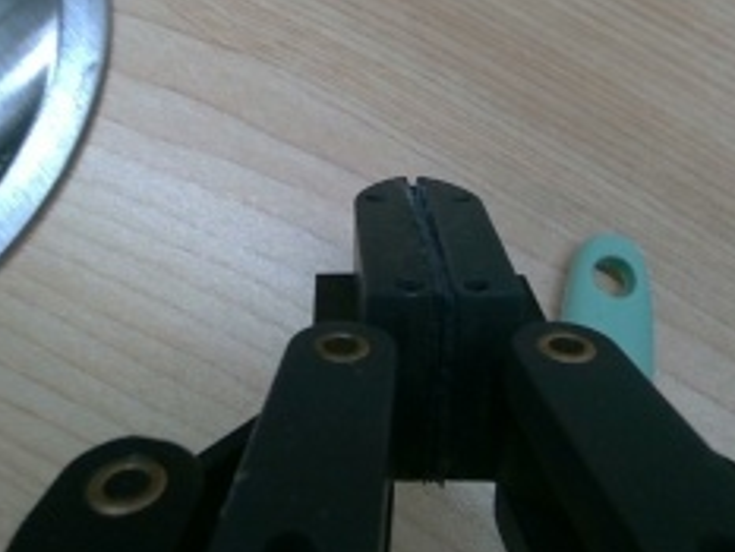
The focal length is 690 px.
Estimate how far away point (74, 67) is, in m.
0.143
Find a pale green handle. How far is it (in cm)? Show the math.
Pixel: (607, 301)
Opposite edges: (563, 305), (651, 305)
Size in pixels = 651 - 563 = 88 px
Actual size ~ 1.7 cm
Depth = focal length * actual size / size in pixels = 690 * 1.7 / 88 = 13.3 cm
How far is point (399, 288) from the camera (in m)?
0.079
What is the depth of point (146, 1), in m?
0.151
